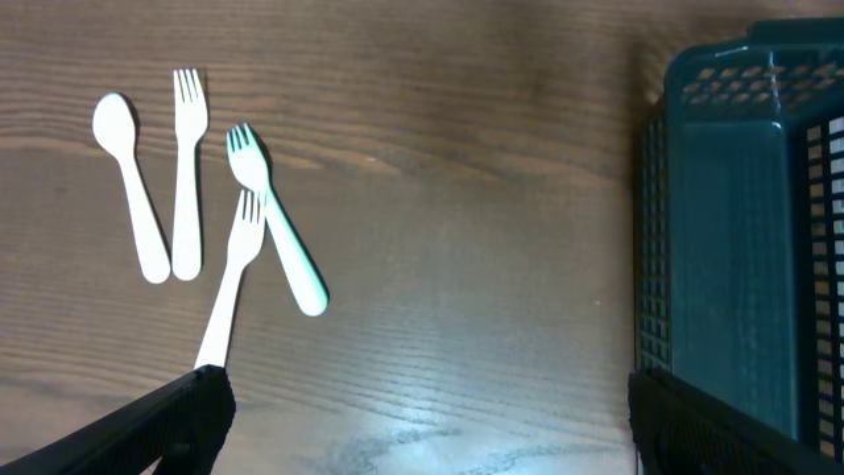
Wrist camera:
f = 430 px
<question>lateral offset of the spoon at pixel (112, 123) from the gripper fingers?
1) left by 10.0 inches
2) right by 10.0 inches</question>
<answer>1</answer>
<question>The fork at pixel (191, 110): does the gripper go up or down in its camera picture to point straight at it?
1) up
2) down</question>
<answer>1</answer>
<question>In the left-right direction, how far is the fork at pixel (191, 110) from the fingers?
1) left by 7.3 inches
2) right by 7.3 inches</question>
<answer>1</answer>
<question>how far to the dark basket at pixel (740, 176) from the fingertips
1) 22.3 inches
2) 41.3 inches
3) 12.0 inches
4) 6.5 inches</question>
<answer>3</answer>
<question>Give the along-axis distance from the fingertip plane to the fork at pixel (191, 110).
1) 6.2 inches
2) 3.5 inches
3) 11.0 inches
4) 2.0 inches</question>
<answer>3</answer>
